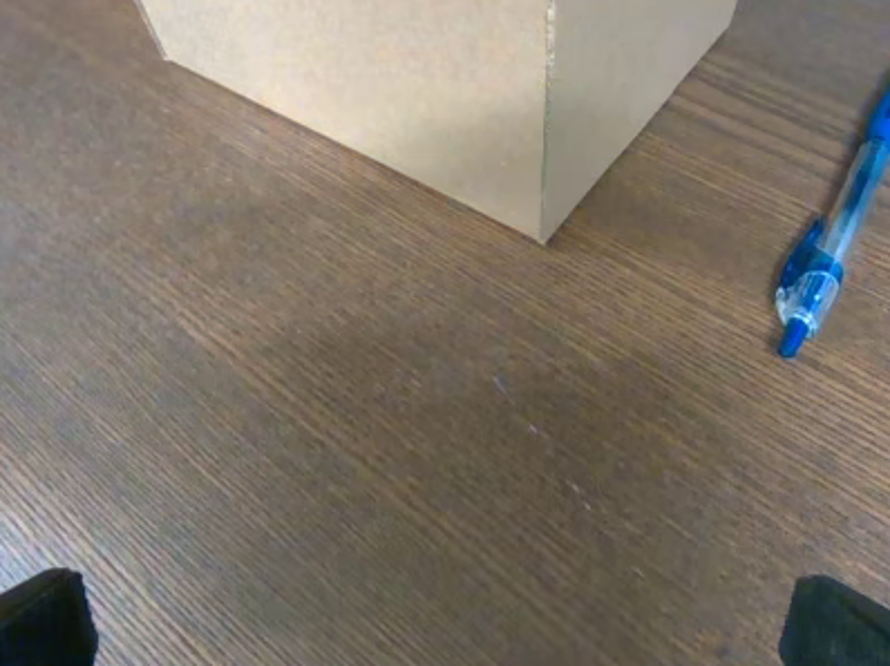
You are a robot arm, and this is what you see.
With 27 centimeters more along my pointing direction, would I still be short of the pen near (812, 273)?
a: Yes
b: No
b
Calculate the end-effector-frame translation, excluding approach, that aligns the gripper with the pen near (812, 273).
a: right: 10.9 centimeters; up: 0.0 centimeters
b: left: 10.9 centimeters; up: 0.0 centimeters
a
